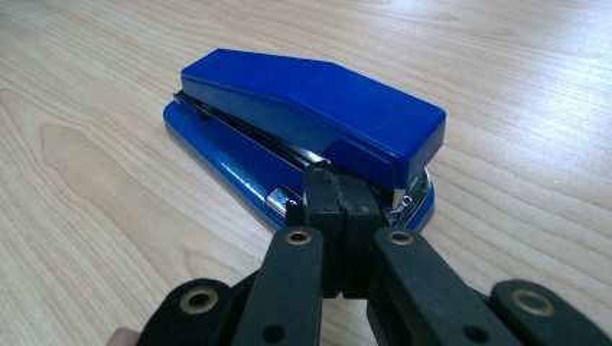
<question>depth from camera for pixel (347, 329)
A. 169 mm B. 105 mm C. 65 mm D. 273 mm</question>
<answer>B</answer>
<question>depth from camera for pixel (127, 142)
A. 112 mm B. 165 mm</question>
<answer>B</answer>
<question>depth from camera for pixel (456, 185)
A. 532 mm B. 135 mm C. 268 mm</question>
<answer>B</answer>
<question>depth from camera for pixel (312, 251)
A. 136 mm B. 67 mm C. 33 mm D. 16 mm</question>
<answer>B</answer>
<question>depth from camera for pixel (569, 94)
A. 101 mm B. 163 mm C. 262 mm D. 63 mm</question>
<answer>B</answer>
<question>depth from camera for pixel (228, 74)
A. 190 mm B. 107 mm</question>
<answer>B</answer>
